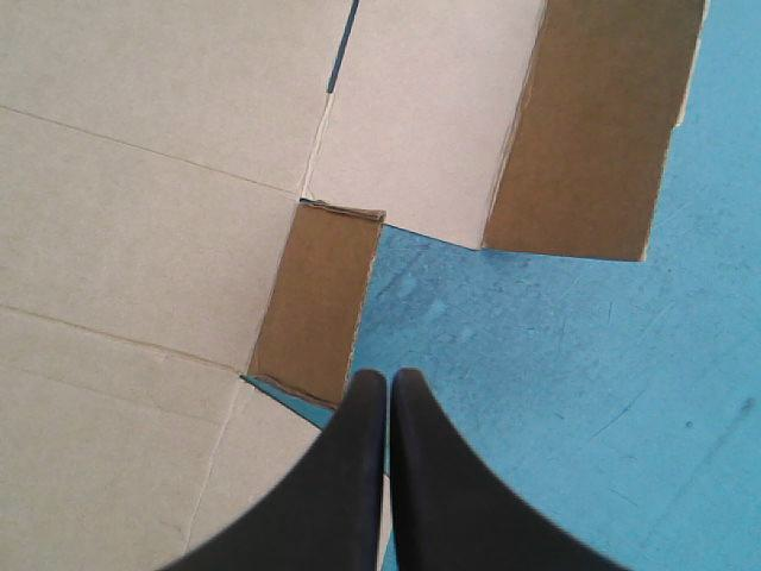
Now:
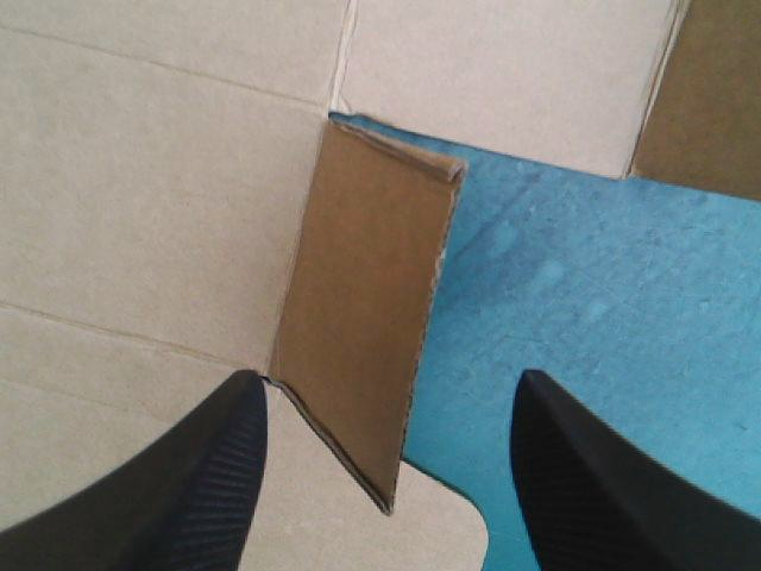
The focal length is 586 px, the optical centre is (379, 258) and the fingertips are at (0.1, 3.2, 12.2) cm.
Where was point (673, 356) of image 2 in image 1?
[514, 366]
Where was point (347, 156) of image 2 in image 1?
[314, 220]
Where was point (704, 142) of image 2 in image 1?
[518, 223]
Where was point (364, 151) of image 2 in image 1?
[326, 215]
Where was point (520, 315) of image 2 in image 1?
[418, 337]
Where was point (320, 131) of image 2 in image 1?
[294, 210]
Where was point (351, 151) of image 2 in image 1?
[317, 217]
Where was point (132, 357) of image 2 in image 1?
[148, 361]
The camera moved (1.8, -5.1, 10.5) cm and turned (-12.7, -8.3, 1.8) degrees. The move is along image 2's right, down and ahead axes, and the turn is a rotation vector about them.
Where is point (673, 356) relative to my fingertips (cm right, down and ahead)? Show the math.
In image 1: (514, 366)
Lens distortion: small
Without the rotation = (514, 366) rotated by (12.7, 8.3, -1.8) degrees = (606, 231)
Parallax in y = 231 - 356 = -125 px
Pixels from centre = 231 - 258 = -27 px
Depth = (focal length * move down - pixels from centre * move ahead) / parallax = (586 * (-5.1) - (-27) * 10.5) / (-125) = (-2988.6 - (-283.5)) / (-125) = -2705.1 / (-125) = 21.6 cm
Right of the camera = (x - centre x) * depth / focal length = (673 - 379) * 21.6 / 586 = 10.8 cm
Down from the camera = (y - centre y) * depth / focal length = (356 - 258) * 21.6 / 586 = 3.6 cm
Offset = (right, down, depth) - fingertips = (10.8, 3.6, 21.6) - (0.1, 3.2, 12.2) = (10.7, 0.4, 9.4) cm
Would closing now pinch that exact spot? no
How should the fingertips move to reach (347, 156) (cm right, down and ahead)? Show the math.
In image 1: (314, 220)
Lens distortion: small
Without the rotation = (314, 220) rotated by (12.7, 8.3, -1.8) degrees = (395, 87)
Parallax in y = 87 - 156 = -69 px
Pixels from centre = 87 - 258 = -171 px
Depth = (focal length * move down - pixels from centre * move ahead) / parallax = (586 * (-5.1) - (-171) * 10.5) / (-69) = (-2988.6 - (-1795.5)) / (-69) = -1193.1 / (-69) = 17.3 cm
Right of the camera = (x - centre x) * depth / focal length = (347 - 379) * 17.3 / 586 = -0.9 cm
Down from the camera = (y - centre y) * depth / focal length = (156 - 258) * 17.3 / 586 = -3.0 cm
Offset = (right, down, depth) - fingertips = (-0.9, -3.0, 17.3) - (0.1, 3.2, 12.2) = (-1.0, -6.2, 5.1) cm
Would closing now pinch that exact spot? no
